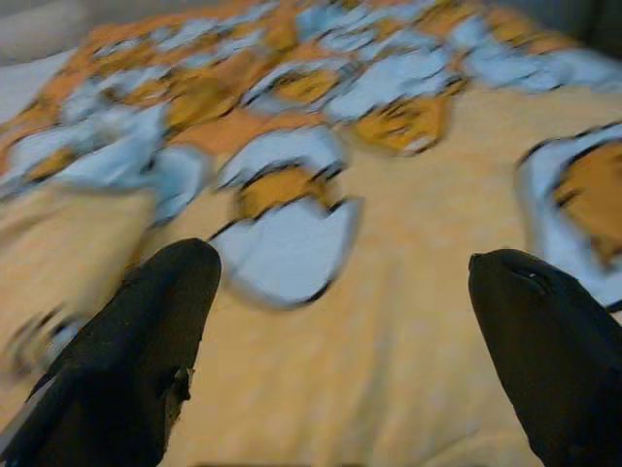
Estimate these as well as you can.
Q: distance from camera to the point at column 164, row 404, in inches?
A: roughly 2.7 in
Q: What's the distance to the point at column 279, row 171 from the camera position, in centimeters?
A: roughly 41.6 cm
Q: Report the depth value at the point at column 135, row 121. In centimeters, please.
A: roughly 54.4 cm
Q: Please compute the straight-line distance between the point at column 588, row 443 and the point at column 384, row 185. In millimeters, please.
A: roughly 317 mm
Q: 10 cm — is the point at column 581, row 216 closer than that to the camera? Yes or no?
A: no
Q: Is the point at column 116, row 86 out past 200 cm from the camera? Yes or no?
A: no
